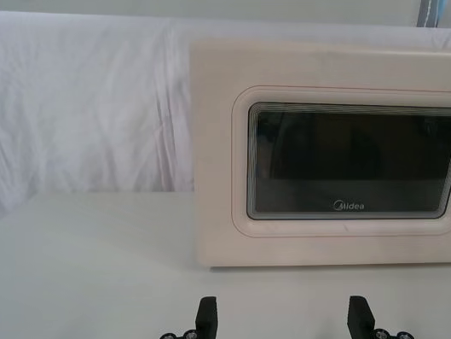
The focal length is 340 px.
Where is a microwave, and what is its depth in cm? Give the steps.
Location: (339, 153)
Opposite edges: (361, 47), (361, 263)
Apparent size = 263 - 47 = 216 px
Real size ≈ 23.6 cm
Depth = focal length × real size / apparent size = 340 × 23.6 / 216 = 37.1 cm
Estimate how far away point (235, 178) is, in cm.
34.7
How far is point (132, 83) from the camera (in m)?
0.629
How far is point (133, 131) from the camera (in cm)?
66.2
